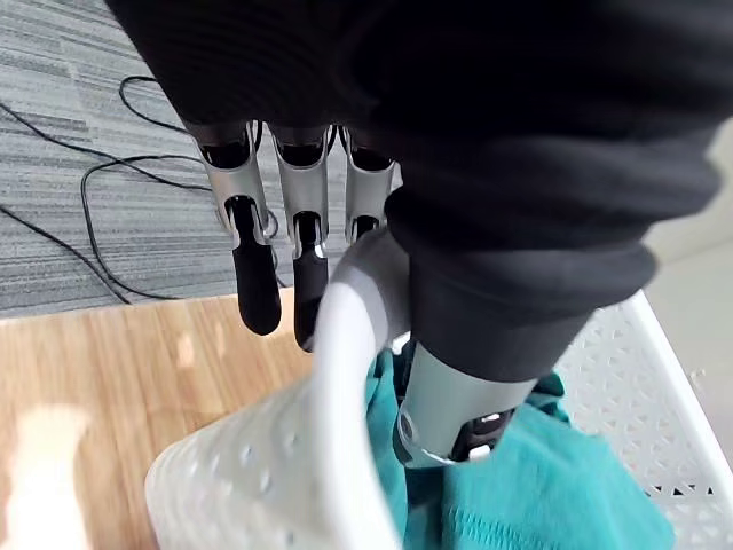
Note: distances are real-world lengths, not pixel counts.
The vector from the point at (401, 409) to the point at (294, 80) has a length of 79 millimeters.
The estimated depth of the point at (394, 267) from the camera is 65 millimeters.
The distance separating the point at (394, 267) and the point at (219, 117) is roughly 54 millimeters.
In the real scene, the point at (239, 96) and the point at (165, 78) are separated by 15 millimeters, point to point.
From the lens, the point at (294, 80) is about 62 millimeters away.
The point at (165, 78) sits 70 millimeters from the camera.
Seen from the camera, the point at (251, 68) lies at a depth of 62 millimeters.
